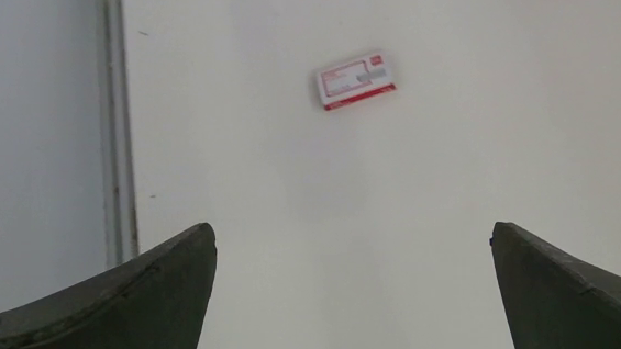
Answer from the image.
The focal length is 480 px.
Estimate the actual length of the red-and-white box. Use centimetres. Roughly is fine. 7 cm
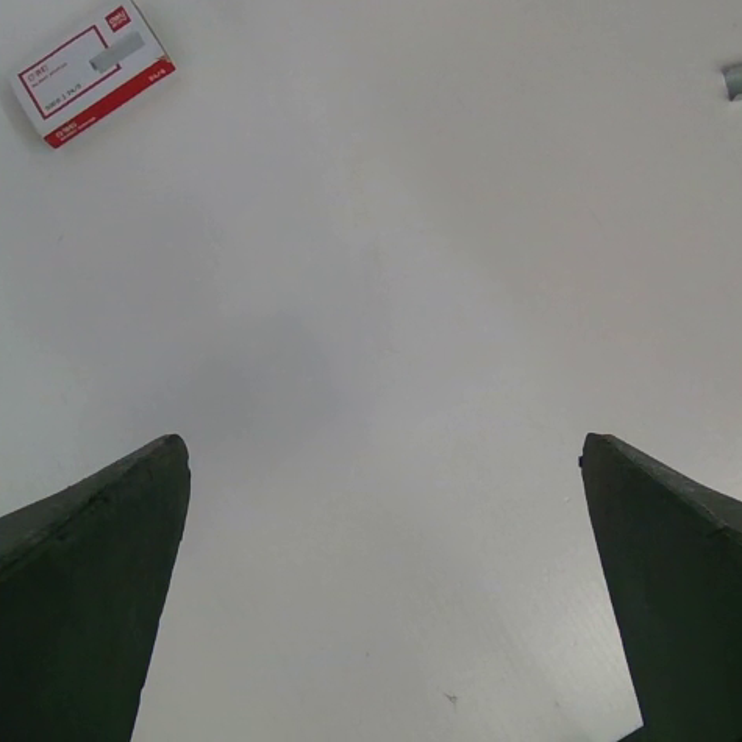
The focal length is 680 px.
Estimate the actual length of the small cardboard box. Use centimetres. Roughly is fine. 7 cm
